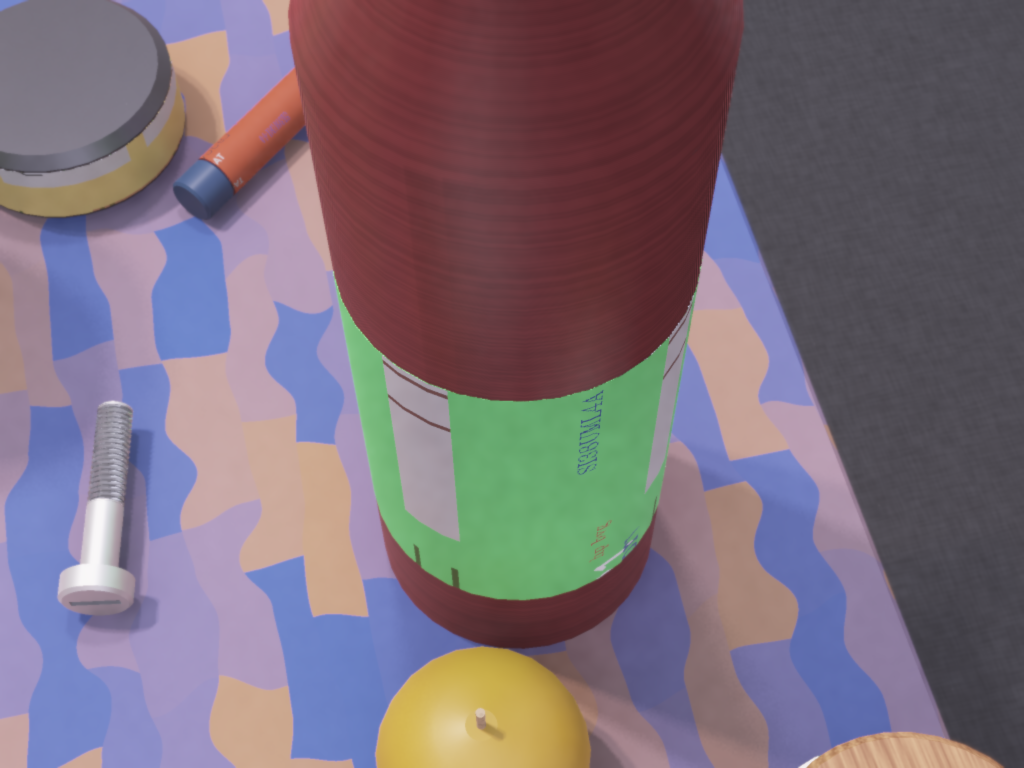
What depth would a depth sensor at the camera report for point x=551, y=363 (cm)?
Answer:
32.2 centimetres
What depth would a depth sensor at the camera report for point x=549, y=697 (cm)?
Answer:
41.0 centimetres
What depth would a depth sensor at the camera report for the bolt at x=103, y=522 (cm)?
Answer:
47.2 centimetres
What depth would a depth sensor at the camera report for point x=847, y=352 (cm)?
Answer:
147.3 centimetres
